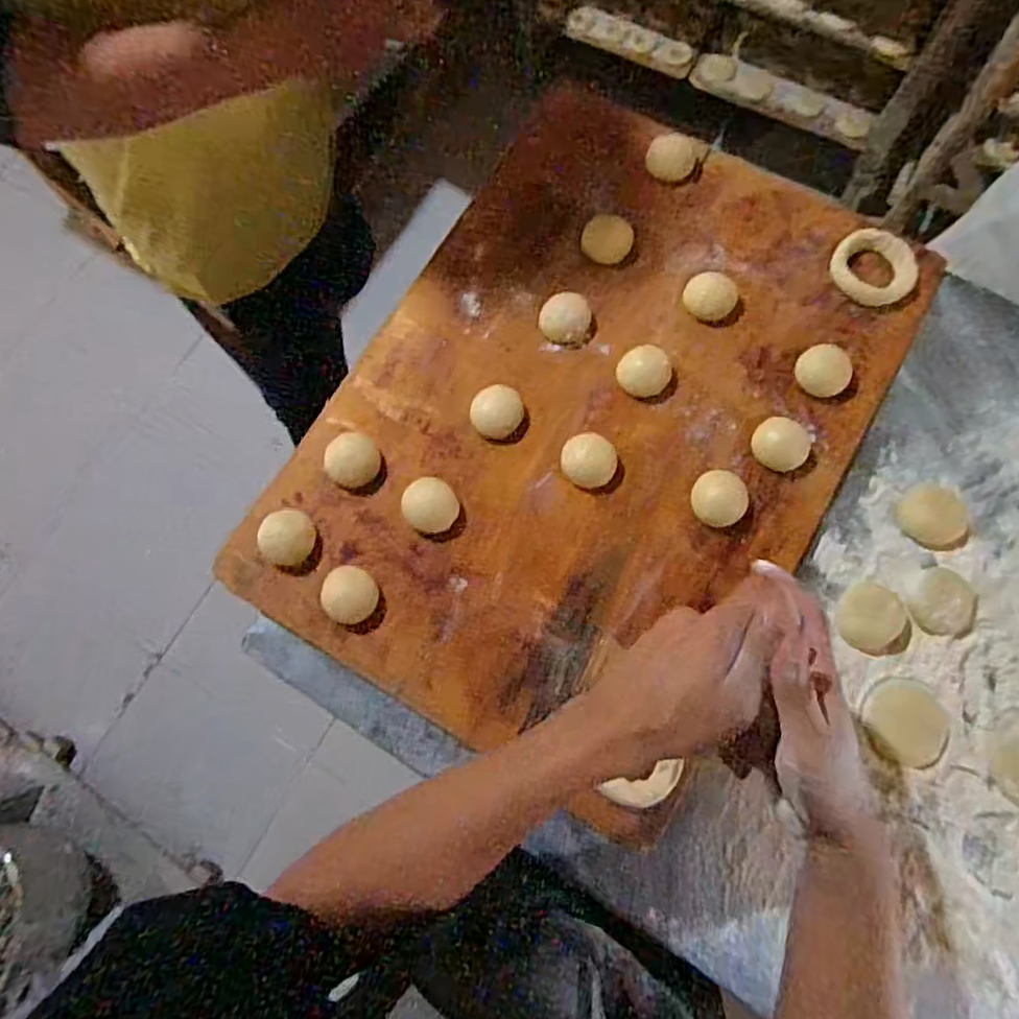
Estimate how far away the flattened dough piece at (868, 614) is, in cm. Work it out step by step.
Endpoints: (834, 619), (910, 619)
True size ~ 6.1 cm
Size in pixels = 910 - 834 = 76 px
Focal length ~ 680 px
Depth = focal length * true size / size in pixels = 680 * 6.1 / 76 = 54.6 cm
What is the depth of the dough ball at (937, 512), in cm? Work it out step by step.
Endpoints: (894, 516), (969, 516)
True size ~ 6.3 cm
Size in pixels = 969 - 894 = 75 px
Depth = focal length * true size / size in pixels = 680 * 6.3 / 75 = 57.1 cm
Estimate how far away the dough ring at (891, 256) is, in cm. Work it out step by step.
Endpoints: (828, 268), (918, 268)
True size ~ 8.3 cm
Size in pixels = 918 - 828 = 90 px
Depth = focal length * true size / size in pixels = 680 * 8.3 / 90 = 62.7 cm
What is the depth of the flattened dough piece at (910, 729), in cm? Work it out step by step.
Endpoints: (904, 677), (904, 767)
True size ~ 7.0 cm
Size in pixels = 767 - 677 = 90 px
Depth = focal length * true size / size in pixels = 680 * 7.0 / 90 = 52.9 cm
